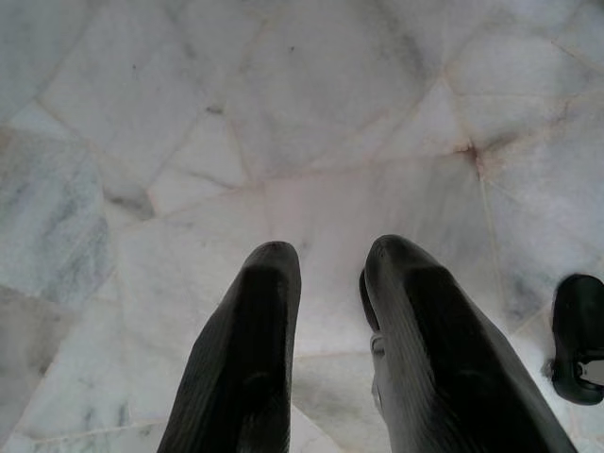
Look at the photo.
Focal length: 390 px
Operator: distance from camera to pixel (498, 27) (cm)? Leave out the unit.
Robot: 64.5
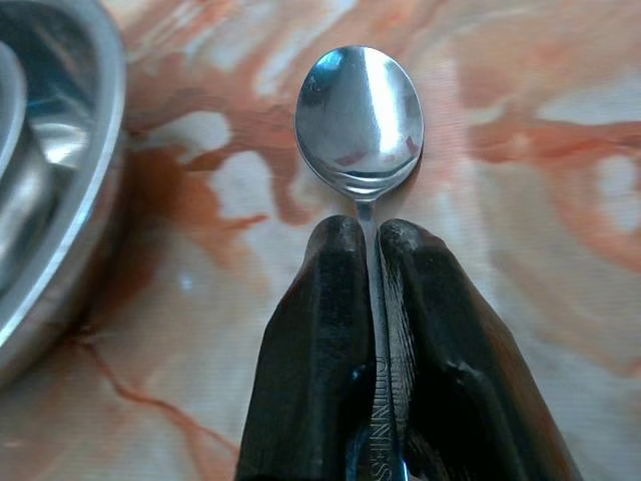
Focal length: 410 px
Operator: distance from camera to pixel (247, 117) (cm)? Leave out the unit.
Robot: 13.9
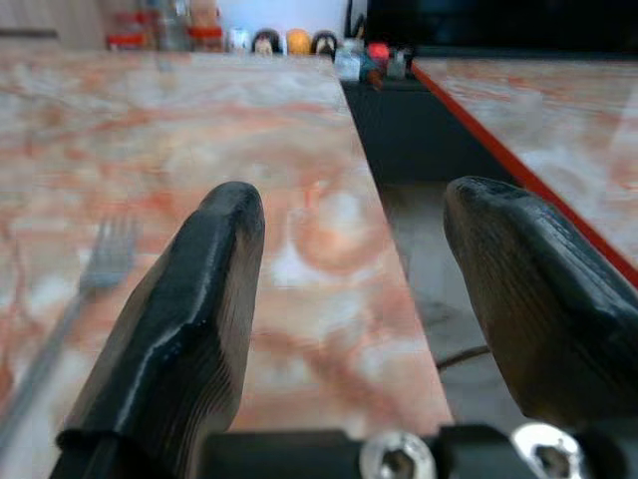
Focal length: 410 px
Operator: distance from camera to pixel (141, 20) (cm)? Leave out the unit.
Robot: 101.8
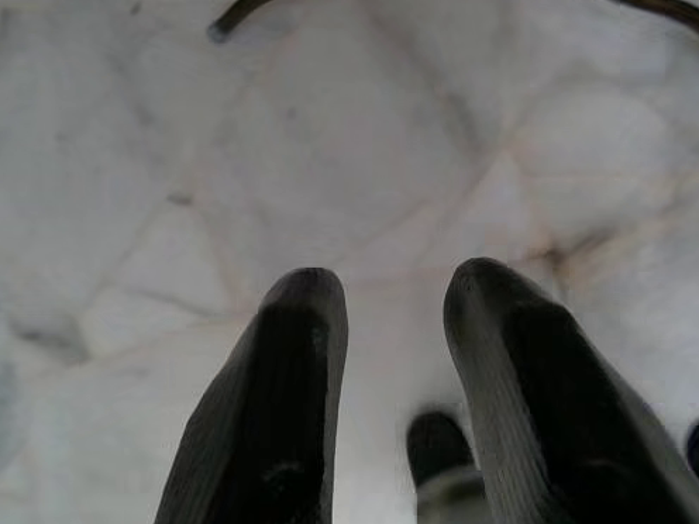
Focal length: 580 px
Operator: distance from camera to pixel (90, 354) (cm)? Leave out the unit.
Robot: 73.4
